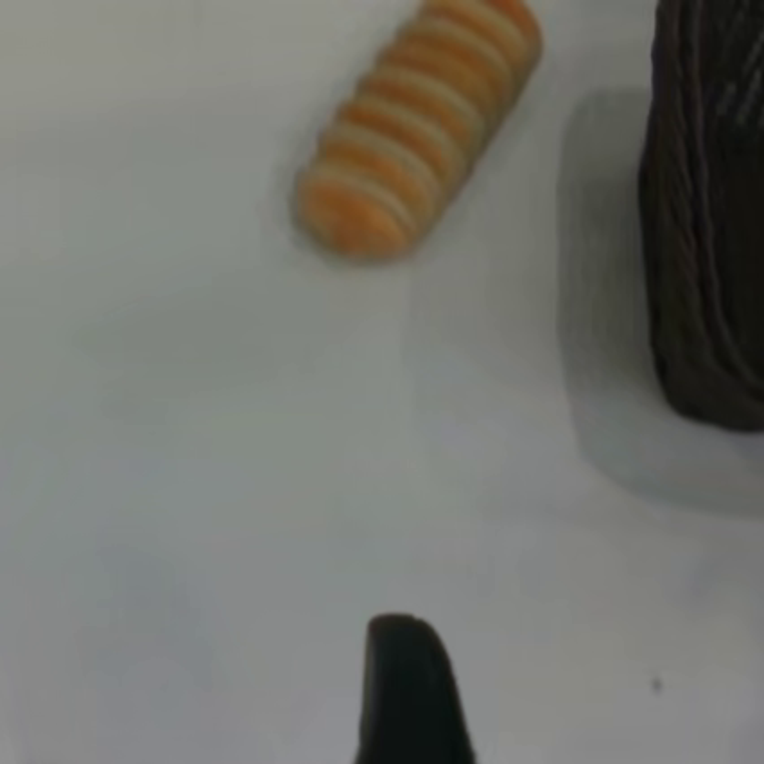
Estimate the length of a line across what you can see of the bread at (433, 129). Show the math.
Real span ≈ 6.2 cm
Edge pixels: (361, 80), (477, 158)
Span in pixels = √((477 - 361)² + (158 - 80)²) = 140 px
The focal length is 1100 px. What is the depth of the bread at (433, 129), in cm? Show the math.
Distance from the camera = focal length × real span / span in pixels = 1100 × 6.2 / 140 = 48.7 cm
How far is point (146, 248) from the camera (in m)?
0.500
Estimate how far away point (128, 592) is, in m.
0.448
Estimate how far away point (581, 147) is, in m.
0.518
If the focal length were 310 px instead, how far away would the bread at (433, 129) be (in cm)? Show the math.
Distance from the camera = focal length × real span / span in pixels = 310 × 6.2 / 140 = 13.7 cm
